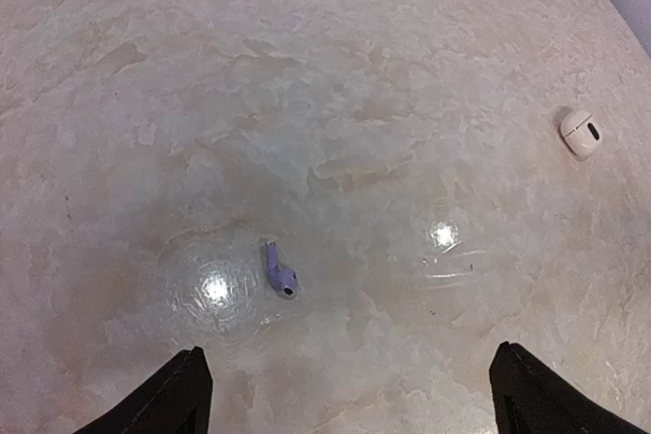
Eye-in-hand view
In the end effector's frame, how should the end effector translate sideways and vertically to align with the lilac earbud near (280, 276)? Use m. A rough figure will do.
0.04 meters left, 0.05 meters down
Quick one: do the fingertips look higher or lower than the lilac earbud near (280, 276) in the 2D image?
lower
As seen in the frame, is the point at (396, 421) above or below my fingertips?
below
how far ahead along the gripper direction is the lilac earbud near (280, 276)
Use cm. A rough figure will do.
10 centimeters
